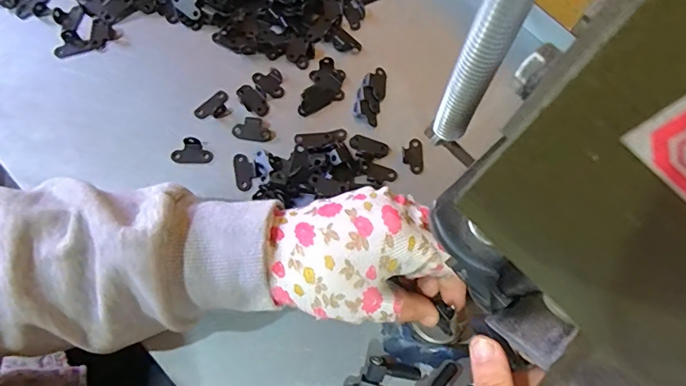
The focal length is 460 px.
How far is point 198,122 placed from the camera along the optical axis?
0.357 meters

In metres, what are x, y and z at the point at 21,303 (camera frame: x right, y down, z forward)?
(-0.163, 0.057, 0.239)

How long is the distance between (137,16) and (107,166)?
0.137 meters

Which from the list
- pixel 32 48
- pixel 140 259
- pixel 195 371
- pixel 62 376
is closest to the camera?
pixel 140 259

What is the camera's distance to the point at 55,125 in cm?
35.0

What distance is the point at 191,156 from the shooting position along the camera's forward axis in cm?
34.7

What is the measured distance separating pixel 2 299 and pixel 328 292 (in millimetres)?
164

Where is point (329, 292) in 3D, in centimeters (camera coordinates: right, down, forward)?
(-0.7, 5.3, 24.4)

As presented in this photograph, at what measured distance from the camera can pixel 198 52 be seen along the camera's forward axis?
1.246ft

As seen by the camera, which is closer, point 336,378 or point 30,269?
point 30,269

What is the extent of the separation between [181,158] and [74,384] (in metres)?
0.181

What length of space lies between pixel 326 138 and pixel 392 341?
0.158 m

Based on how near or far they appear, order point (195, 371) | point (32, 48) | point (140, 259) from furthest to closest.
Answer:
1. point (32, 48)
2. point (195, 371)
3. point (140, 259)

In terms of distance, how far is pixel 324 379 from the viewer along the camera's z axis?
301 millimetres

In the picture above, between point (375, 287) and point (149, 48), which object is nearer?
point (375, 287)

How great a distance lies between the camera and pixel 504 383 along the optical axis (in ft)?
0.765

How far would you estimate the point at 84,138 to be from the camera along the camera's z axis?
34.6cm

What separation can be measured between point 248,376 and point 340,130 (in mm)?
189

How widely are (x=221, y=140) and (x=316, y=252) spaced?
155mm

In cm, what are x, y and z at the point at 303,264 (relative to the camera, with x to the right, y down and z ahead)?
(-2.0, 3.8, 24.2)

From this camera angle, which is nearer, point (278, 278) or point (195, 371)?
point (278, 278)

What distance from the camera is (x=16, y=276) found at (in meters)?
0.240

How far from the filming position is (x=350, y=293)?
246 millimetres
